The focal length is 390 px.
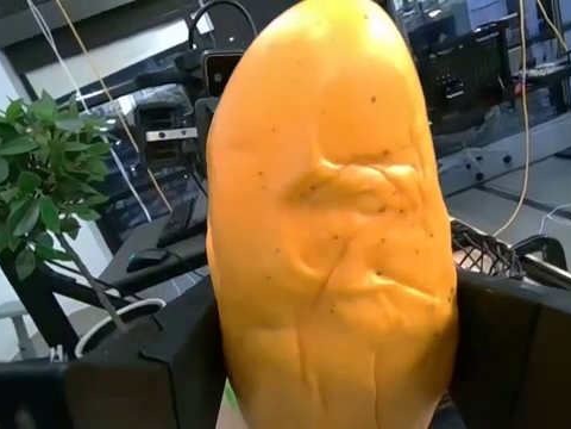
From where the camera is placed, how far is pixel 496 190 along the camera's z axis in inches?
116.13

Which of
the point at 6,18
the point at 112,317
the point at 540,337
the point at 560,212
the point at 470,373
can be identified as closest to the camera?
the point at 540,337

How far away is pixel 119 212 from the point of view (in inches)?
138.67

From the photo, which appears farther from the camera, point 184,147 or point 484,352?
point 184,147

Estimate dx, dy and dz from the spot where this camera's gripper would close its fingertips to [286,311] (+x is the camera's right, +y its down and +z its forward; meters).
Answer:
(-0.011, 0.001, -0.033)

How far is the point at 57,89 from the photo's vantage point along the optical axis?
10.584 ft

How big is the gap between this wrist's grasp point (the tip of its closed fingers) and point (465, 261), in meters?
0.595

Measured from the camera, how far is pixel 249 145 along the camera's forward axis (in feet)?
0.251

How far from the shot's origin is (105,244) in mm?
3516

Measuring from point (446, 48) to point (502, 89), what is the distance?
0.404 metres

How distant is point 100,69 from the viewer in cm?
323.8

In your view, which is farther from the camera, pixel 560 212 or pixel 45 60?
pixel 45 60

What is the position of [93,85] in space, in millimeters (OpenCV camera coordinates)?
(-1636, -1100, 3265)

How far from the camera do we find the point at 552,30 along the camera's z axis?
3505 mm

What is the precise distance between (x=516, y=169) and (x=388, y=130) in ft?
12.037

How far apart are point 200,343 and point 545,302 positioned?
0.218 feet

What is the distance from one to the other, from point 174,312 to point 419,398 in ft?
0.177

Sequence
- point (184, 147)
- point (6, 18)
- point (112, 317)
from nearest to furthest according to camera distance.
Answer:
point (184, 147), point (112, 317), point (6, 18)

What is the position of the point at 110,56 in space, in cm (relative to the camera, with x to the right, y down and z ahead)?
(-147.5, -132.5, 322.1)

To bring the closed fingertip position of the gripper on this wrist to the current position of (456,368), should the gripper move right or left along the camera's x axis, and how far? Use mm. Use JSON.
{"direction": "right", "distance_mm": 30}

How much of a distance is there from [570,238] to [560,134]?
6.456 ft

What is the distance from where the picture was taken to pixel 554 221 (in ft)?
7.474

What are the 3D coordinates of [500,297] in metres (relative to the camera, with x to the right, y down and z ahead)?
(0.044, 0.017, 0.079)

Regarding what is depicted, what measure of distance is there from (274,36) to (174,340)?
0.201 feet

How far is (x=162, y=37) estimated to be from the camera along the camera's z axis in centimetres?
323.0

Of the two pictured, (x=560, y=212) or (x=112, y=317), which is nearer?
(x=112, y=317)

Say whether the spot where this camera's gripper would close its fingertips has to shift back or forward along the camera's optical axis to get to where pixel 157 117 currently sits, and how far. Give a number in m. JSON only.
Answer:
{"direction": "forward", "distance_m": 0.257}
